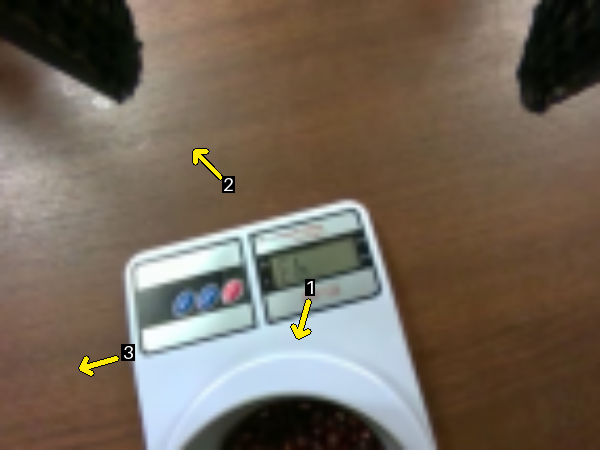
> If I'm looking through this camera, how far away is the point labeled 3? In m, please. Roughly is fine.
0.26
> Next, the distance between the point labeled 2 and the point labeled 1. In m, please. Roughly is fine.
0.14
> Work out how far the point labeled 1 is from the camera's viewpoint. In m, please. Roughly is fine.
0.23
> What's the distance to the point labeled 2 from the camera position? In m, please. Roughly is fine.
0.28
